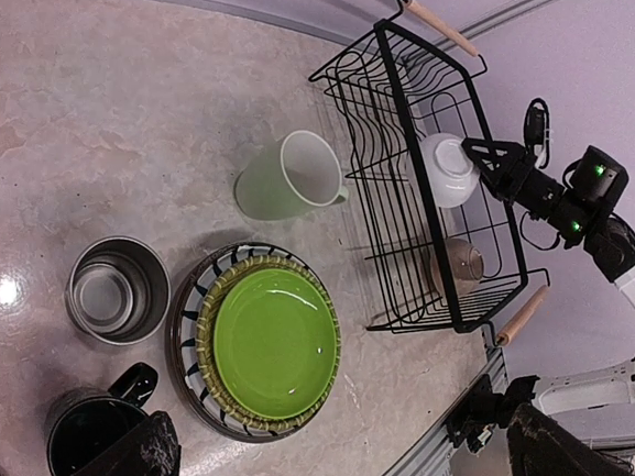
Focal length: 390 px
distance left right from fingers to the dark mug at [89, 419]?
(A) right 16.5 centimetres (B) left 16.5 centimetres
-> B
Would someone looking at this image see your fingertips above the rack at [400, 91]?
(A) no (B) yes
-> A
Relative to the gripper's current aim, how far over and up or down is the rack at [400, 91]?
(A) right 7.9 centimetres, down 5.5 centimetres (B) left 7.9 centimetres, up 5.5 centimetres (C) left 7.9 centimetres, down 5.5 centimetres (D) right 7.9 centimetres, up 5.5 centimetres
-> D
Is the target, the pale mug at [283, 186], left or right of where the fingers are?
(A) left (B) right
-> A
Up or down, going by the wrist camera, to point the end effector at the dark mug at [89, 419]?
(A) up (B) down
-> B
